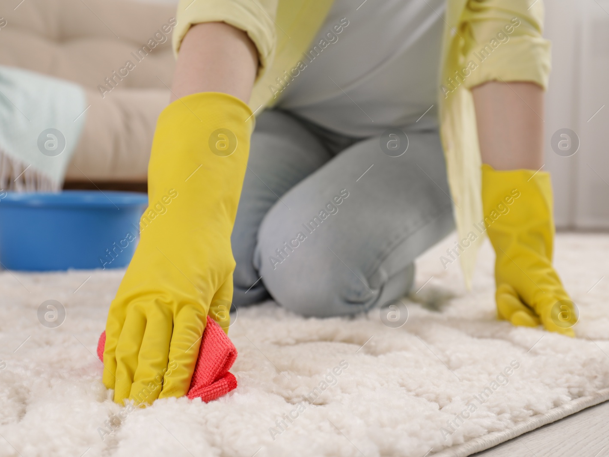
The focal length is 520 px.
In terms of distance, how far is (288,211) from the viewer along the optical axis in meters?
0.80

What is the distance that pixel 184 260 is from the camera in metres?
0.42

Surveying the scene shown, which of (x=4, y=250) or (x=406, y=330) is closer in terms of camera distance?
(x=406, y=330)

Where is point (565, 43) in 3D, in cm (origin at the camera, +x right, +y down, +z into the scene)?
(110, -78, 215)

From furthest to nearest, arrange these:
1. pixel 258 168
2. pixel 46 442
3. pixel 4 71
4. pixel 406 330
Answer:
pixel 4 71
pixel 258 168
pixel 406 330
pixel 46 442

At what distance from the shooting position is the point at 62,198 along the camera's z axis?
1.10m

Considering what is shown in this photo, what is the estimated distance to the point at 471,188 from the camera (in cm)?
83

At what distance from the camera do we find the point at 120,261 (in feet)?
3.78

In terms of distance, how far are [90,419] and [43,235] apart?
0.81 metres

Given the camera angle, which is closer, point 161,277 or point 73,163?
point 161,277

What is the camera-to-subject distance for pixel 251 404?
40 centimetres

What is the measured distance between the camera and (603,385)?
48 cm

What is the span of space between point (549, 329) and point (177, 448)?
1.56ft

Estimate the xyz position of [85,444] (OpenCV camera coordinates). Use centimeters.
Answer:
(-14, 14, 34)

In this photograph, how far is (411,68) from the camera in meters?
0.89

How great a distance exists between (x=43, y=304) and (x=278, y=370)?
0.44 metres

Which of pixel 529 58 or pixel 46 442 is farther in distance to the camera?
pixel 529 58

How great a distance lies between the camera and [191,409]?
1.23ft

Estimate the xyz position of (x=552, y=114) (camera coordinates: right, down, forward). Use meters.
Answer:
(1.08, -0.49, 2.22)

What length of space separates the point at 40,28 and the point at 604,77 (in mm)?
2205

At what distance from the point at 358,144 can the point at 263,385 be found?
55 cm

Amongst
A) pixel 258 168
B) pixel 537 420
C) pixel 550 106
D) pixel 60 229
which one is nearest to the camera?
pixel 537 420

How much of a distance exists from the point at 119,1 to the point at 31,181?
3.74 ft
